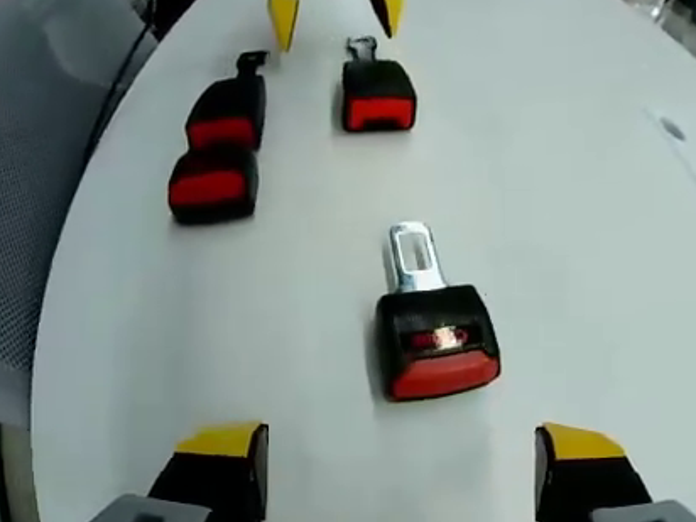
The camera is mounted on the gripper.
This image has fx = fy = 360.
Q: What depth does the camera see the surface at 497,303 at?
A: 180 millimeters.
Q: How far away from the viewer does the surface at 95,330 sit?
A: 174 millimeters.
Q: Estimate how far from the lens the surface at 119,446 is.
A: 143 millimeters.
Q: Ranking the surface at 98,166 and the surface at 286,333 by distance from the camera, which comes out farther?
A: The surface at 98,166.
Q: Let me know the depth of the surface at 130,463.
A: 139 millimeters.
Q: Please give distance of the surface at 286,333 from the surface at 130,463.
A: 113 millimeters.
